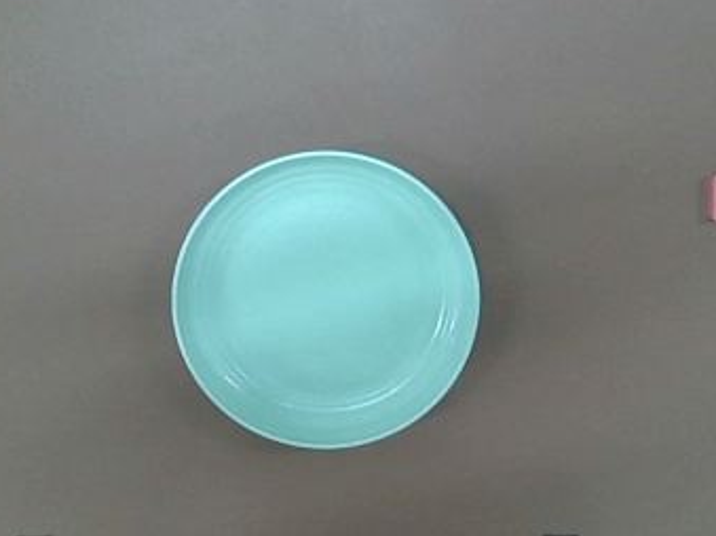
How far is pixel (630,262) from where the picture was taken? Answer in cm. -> Roughly 55.7 cm from the viewpoint.
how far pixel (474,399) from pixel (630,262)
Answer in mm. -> Somewhere around 142 mm.
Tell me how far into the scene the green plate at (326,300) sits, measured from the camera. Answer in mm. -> That's 549 mm.
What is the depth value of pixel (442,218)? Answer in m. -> The depth is 0.525 m.
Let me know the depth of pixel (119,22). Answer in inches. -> I'd estimate 20.1 in.
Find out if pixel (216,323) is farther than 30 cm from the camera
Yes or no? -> yes
